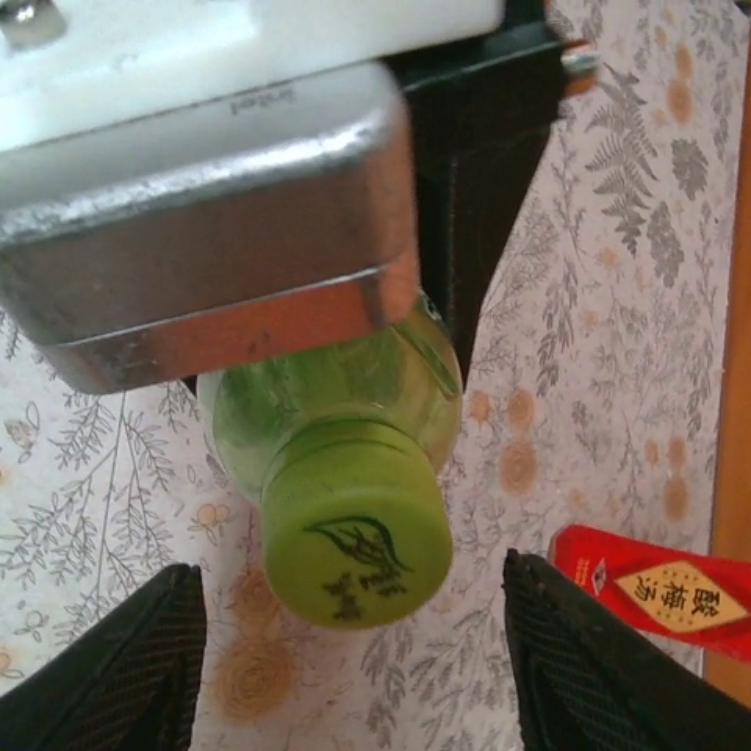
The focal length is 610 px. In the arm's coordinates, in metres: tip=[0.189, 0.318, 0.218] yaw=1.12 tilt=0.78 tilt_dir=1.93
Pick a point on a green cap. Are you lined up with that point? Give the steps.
Green cap: at (354, 540)
Going straight down, the gripper lands at: (353, 585)
Error right in the picture ≈ -0.003 m
Error up in the picture ≈ 0.008 m
Picture right, in the arm's axes = (cos(yaw), sin(yaw)) = (cos(1.12), sin(1.12)) = (0.436, 0.900)
Picture up, in the arm's axes = (-sin(yaw), cos(yaw)) = (-0.900, 0.436)
Move = error right × picture right + error up × picture up = -0.003 × (0.436, 0.900) + 0.008 × (-0.900, 0.436) = (-0.009, 0.001) m
Goal = tip + move = (0.189, 0.318) + (-0.009, 0.001) = (0.180, 0.319) m
Distance to move = √((-0.009)² + 0.001²) = 0.009 m
Lined up (within 0.02 m)? 0.009 < 0.02, so yes
